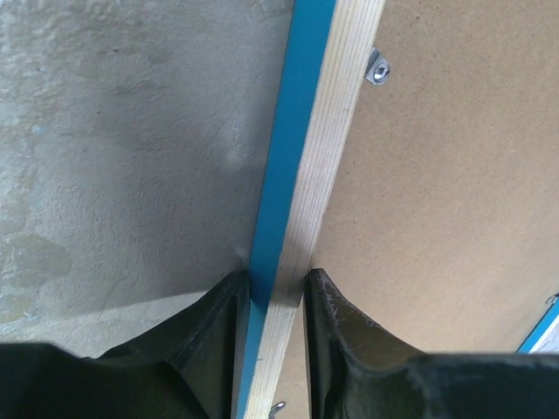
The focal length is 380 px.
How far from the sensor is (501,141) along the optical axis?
6.34 inches

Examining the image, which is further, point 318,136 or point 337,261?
point 337,261

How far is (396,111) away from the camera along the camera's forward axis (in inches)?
4.99

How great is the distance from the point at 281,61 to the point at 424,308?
0.17 m

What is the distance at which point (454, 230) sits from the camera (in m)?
0.18

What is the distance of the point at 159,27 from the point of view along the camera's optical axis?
0.09m

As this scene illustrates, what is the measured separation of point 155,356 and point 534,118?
180 mm

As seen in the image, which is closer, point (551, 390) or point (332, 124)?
point (551, 390)

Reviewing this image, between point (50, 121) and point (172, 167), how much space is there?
32 mm

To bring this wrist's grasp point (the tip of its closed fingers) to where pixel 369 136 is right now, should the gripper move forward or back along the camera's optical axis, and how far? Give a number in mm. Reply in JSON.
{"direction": "back", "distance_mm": 21}

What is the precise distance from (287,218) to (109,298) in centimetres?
6.6

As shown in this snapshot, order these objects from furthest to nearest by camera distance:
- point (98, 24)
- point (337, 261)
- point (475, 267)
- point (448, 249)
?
point (475, 267) > point (448, 249) > point (337, 261) > point (98, 24)

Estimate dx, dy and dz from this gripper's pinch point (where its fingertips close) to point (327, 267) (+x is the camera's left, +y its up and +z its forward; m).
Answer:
(-0.021, 0.002, 0.009)

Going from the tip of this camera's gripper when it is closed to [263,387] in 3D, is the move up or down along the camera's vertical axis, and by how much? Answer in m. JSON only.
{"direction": "down", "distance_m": 0.054}

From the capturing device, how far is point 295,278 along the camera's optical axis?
0.14m

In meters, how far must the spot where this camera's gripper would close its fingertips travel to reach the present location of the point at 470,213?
0.10

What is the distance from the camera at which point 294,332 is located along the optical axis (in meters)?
0.17

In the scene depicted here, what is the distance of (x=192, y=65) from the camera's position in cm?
10.0

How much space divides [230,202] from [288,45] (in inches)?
2.07

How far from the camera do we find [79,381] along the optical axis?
0.123 ft

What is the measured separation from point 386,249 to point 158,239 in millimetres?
99

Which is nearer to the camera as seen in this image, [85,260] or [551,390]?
[551,390]

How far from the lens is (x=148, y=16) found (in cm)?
9.0

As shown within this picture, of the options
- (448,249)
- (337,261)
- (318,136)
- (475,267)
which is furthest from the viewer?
(475,267)

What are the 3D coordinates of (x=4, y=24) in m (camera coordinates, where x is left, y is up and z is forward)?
(0.057, 0.038, 0.080)

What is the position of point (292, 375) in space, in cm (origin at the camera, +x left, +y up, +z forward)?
(-0.7, -8.8, 19.7)

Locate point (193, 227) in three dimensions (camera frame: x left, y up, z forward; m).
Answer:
(0.029, -0.006, 0.127)
